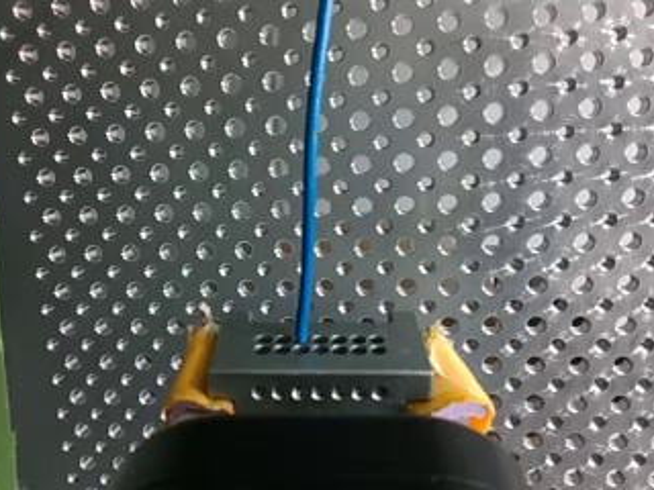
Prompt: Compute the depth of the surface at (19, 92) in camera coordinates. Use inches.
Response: 12.0

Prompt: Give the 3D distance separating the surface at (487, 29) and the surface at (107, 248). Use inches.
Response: 8.3

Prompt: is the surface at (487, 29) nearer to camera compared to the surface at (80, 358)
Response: Yes

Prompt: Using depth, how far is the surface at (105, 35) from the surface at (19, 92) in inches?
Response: 2.1

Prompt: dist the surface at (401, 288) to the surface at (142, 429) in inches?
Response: 6.4

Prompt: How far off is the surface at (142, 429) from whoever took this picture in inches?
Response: 13.2

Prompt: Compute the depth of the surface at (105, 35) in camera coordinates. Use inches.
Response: 11.6

